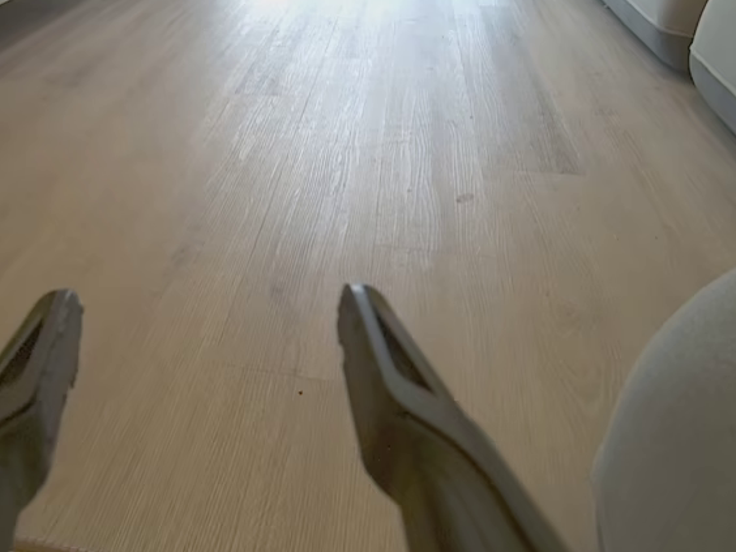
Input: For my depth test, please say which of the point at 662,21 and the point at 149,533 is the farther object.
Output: point at 662,21
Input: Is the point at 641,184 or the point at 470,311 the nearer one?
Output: point at 470,311
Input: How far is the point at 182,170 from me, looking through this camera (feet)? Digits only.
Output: 3.9
